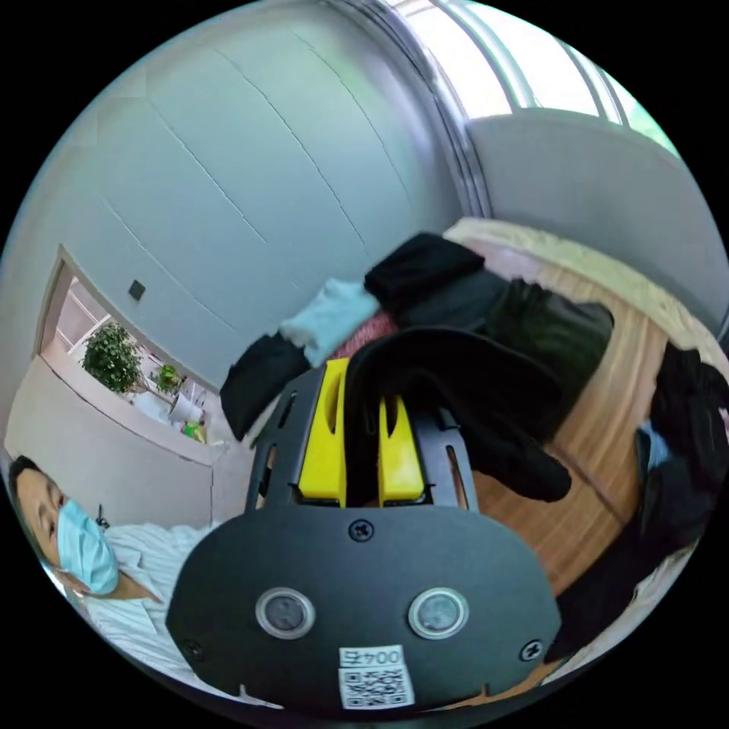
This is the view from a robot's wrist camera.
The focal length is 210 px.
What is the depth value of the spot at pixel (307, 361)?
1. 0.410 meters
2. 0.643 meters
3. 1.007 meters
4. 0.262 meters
2.
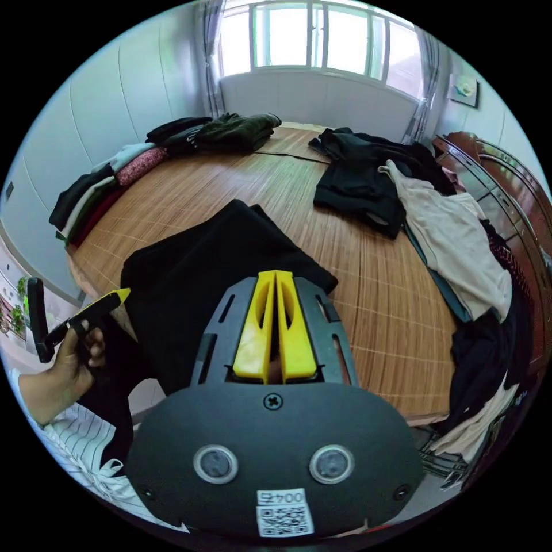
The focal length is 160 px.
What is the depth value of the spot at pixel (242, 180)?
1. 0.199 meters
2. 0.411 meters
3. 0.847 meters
2.
